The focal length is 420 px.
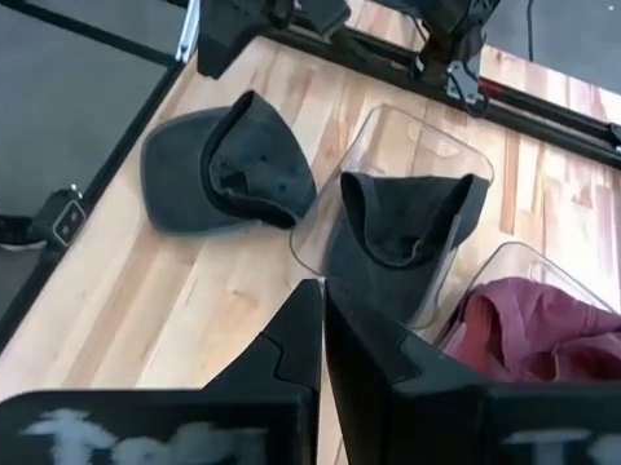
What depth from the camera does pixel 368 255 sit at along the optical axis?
1.752 feet

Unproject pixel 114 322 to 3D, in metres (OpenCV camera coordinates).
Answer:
(-0.221, 0.101, 0.462)

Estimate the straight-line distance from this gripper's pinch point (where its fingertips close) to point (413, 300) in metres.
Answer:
0.388

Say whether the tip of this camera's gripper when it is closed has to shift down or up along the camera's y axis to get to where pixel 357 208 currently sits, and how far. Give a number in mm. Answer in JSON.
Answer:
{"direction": "up", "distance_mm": 49}

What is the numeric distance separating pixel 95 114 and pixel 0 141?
33.3 cm

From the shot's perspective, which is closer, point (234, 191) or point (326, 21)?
point (326, 21)

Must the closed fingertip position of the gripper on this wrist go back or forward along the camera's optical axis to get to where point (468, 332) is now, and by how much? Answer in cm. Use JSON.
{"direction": "forward", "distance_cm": 32.3}

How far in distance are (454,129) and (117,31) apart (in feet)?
5.346

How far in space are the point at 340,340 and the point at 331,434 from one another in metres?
0.424

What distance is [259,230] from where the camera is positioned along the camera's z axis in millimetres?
545

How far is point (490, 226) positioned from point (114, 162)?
534 millimetres

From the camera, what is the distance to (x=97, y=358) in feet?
1.454

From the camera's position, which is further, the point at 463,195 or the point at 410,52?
the point at 410,52

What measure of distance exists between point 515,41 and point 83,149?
7.426ft

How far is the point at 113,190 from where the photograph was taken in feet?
1.720

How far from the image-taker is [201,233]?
1.643 feet

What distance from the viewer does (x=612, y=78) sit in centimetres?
237.7

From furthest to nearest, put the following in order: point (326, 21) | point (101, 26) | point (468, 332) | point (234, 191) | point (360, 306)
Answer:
1. point (101, 26)
2. point (234, 191)
3. point (468, 332)
4. point (326, 21)
5. point (360, 306)

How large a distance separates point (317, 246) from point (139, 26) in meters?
1.691

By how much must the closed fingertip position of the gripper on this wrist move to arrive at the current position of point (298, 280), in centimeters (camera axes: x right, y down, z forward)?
(-2.1, 4.2, 41.8)

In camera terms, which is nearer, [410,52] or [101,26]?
[410,52]

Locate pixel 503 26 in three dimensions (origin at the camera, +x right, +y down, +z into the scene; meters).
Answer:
(1.079, -1.154, 2.389)

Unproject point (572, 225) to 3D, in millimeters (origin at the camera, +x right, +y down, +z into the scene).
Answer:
(397, -11, 656)

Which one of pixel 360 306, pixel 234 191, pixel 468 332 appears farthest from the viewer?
pixel 234 191

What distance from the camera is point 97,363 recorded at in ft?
1.448

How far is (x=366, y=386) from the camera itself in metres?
0.070

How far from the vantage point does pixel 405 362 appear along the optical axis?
6.5cm
